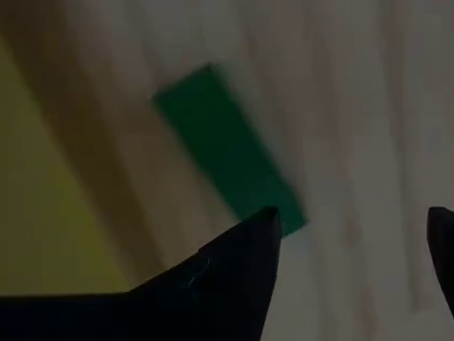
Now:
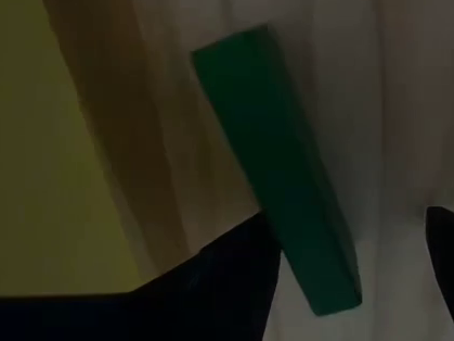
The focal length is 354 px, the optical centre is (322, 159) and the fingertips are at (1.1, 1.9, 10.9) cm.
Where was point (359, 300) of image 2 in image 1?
[302, 224]
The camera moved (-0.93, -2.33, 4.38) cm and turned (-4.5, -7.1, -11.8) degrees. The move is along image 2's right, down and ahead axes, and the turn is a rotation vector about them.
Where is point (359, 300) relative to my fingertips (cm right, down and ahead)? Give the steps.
In image 1: (302, 224)
Lens distortion: small
Corrected for the turn = (302, 224) rotated by (4.5, 7.1, 11.8) degrees = (336, 195)
Disparity in y = 195 - 300 = -105 px
Pixels from centre = 195 - 159 = 36 px
Depth = (focal length · move down - pixels from centre · move ahead) / disparity = (354 · (-2.33) - 36 · 4.38) / (-105) = (-824.82 - 157.68) / (-105) = -982.5 / (-105) = 9.4 cm
Right of the camera = (x - centre x) · depth / focal length = (359 - 322) · 9.4 / 354 = 1.0 cm
Down from the camera = (y - centre y) · depth / focal length = (300 - 159) · 9.4 / 354 = 3.7 cm
From the fingertips = (right, down, depth) - fingertips = (1.0, 3.7, 9.4) - (1.1, 1.9, 10.9) = (-0.1, 1.8, -1.5) cm
Between the fingers? maybe
